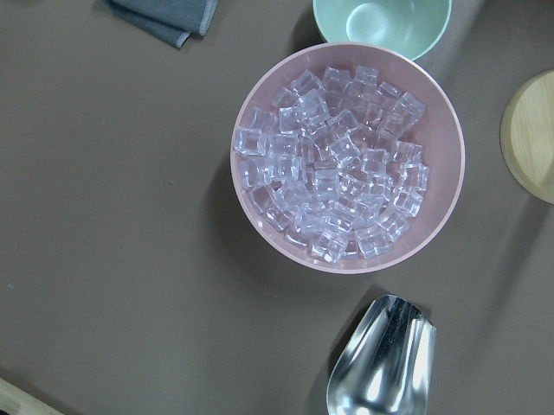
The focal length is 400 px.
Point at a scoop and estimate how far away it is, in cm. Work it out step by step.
Position in the image: (382, 372)
Endpoints: (343, 352), (431, 363)
Size in pixels = √((431 − 343)² + (363 − 352)²) = 89 px
Actual size ≈ 9.0 cm
Distance from the camera = focal length × actual size ÷ size in pixels = 400 × 9.0 ÷ 89 = 40.4 cm
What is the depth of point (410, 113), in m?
0.375
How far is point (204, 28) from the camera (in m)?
0.437
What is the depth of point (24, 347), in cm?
42.8
